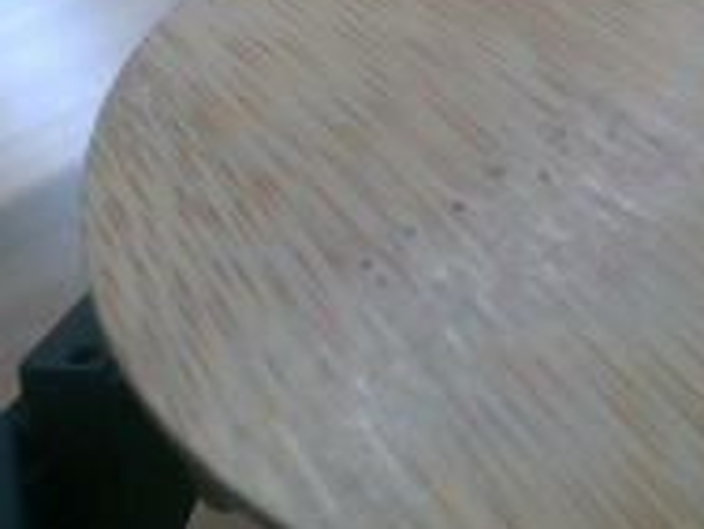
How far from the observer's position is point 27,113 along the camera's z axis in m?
0.351

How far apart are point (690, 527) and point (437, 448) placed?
0.052ft

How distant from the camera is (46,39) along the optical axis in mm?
395

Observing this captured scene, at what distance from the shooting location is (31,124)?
1.131 feet

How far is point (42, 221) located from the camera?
0.301 meters

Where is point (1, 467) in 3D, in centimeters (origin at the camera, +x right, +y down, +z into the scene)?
(-3.0, 1.7, 7.4)

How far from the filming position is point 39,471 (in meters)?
0.083

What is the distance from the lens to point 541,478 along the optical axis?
1.95 inches

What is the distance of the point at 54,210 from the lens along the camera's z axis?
0.305 meters

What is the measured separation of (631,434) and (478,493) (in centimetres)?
1.0

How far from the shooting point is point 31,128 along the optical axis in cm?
34.3

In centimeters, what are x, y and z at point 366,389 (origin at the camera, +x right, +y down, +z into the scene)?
(0.1, 0.8, 5.4)

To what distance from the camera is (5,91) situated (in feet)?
1.199

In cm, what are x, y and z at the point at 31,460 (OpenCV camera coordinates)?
(-3.1, 1.9, 8.4)

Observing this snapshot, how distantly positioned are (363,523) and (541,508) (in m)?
0.011
